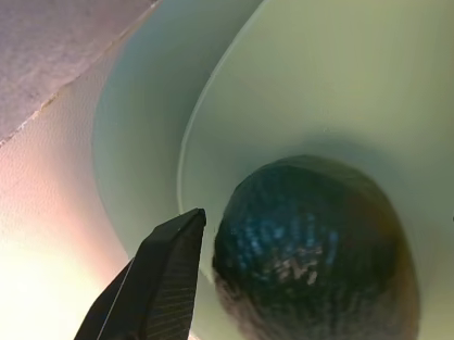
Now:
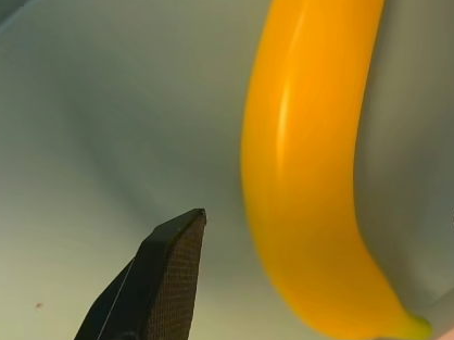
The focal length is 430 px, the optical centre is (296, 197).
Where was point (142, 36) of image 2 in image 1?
out of view
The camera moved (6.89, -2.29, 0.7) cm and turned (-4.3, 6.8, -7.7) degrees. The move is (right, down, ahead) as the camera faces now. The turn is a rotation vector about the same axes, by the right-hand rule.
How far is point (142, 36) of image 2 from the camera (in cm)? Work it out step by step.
In image 1: out of view, so can't triangulate
Depth by eye ≈ 13.2 cm
